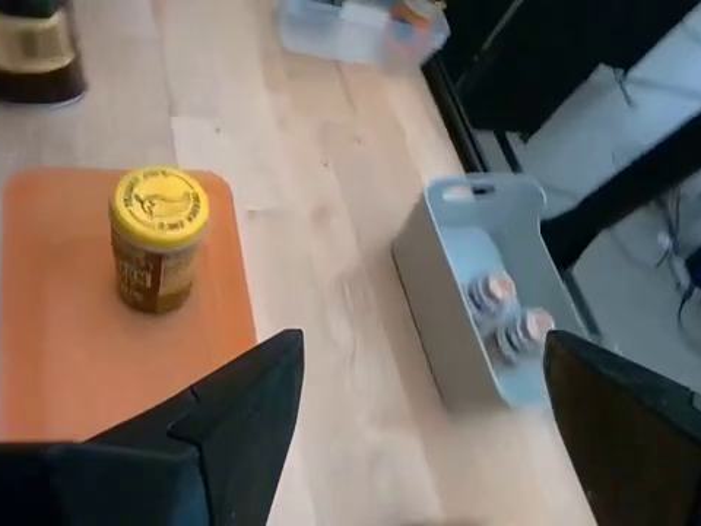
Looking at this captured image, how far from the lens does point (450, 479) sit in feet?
1.18

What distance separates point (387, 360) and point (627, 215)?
1421mm

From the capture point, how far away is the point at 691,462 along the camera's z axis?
0.06m

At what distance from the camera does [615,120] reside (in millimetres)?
2502

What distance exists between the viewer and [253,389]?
76 mm

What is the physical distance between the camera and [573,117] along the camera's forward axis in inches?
92.10

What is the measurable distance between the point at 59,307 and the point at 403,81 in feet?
1.40

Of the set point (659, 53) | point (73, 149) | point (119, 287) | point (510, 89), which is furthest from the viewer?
point (659, 53)

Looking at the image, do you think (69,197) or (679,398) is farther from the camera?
(69,197)

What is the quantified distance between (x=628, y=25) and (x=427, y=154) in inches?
60.09

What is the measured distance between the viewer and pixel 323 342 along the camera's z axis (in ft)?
1.23

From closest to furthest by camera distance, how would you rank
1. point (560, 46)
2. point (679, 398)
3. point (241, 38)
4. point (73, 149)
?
point (679, 398) → point (73, 149) → point (241, 38) → point (560, 46)

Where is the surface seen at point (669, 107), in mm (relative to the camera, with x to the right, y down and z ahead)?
(2017, -984, 2850)

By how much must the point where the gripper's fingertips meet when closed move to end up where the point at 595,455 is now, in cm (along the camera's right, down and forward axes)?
(2.6, 1.5, -2.7)

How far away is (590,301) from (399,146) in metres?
1.54

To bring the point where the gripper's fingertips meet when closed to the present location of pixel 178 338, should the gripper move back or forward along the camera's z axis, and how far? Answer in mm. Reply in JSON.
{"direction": "forward", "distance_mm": 228}

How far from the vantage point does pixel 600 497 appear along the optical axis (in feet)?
0.26

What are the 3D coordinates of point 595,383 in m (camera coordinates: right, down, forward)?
(0.043, 0.021, 0.081)

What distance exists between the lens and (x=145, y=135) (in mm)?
400

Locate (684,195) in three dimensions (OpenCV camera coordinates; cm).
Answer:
(179.0, -36.4, 241.3)

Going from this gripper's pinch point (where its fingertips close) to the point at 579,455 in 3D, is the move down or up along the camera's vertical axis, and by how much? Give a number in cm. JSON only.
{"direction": "down", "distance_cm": 1.7}

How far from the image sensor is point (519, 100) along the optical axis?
180.5 centimetres

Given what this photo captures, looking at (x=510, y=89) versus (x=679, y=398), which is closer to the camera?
(x=679, y=398)

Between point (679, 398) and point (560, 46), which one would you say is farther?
point (560, 46)

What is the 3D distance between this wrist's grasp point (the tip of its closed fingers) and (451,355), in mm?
268

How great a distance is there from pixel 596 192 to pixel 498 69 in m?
0.54
